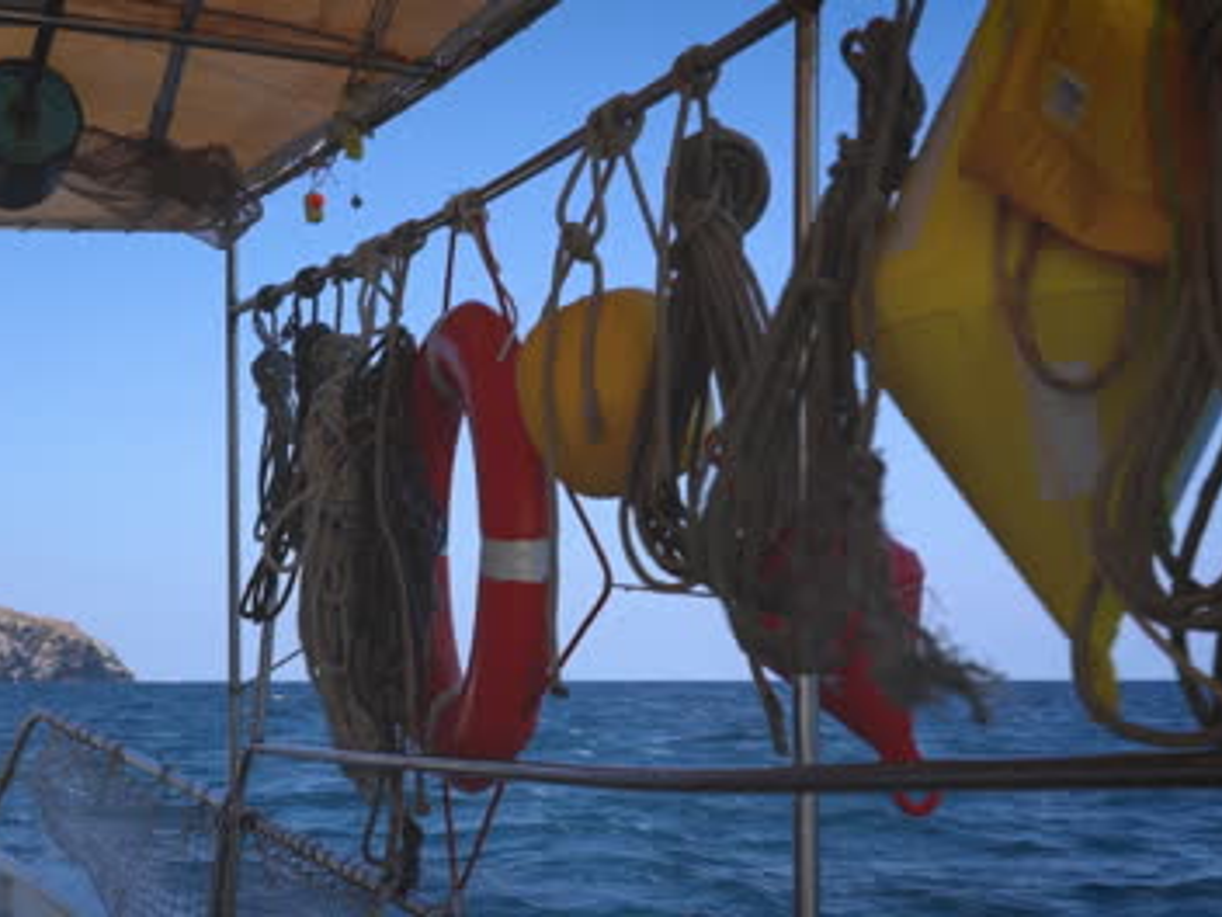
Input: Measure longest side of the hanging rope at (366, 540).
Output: 1.06 meters
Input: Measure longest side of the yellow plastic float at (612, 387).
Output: 0.27 meters
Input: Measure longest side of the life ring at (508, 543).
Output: 0.71 meters
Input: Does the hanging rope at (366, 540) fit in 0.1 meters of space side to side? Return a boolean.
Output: false
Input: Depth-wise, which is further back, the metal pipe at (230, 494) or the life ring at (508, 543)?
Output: the metal pipe
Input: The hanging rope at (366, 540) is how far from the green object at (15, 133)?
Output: 1.06 meters
